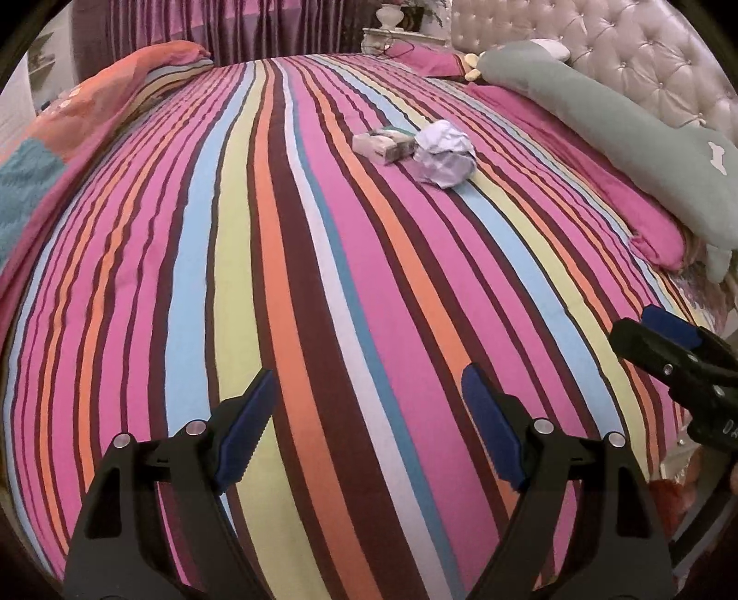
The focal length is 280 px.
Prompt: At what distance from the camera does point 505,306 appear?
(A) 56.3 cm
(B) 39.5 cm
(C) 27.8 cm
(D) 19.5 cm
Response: (D)

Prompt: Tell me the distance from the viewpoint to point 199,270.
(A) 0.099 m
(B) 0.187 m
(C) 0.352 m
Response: (B)

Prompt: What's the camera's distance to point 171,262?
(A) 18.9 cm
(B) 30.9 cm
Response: (A)

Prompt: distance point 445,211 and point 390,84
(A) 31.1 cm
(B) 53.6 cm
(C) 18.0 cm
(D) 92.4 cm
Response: (B)

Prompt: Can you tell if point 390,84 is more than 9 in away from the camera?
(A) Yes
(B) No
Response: (A)

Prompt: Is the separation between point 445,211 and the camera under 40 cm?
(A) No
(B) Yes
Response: (B)

